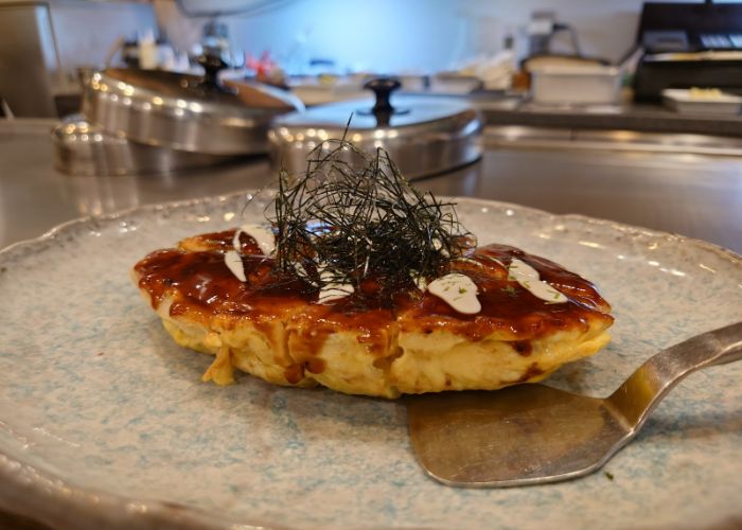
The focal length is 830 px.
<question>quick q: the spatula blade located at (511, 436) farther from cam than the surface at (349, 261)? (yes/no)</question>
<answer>no</answer>
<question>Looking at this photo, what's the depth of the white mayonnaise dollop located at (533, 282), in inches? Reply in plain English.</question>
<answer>Measured from the camera, the white mayonnaise dollop located at (533, 282) is 13.7 in away.</answer>
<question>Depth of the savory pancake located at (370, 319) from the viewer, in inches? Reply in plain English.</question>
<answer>The camera sees the savory pancake located at (370, 319) at a depth of 12.7 in.</answer>
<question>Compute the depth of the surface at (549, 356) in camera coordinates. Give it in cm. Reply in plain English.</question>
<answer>Relative to the camera, the surface at (549, 356) sits at a depth of 32.3 cm.</answer>
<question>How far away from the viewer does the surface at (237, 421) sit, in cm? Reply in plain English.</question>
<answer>From where the picture was taken, the surface at (237, 421) is about 32.0 cm away.</answer>
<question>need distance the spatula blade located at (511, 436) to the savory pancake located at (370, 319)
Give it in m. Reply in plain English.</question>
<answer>The savory pancake located at (370, 319) lies at a distance from the spatula blade located at (511, 436) of about 0.069 m.</answer>
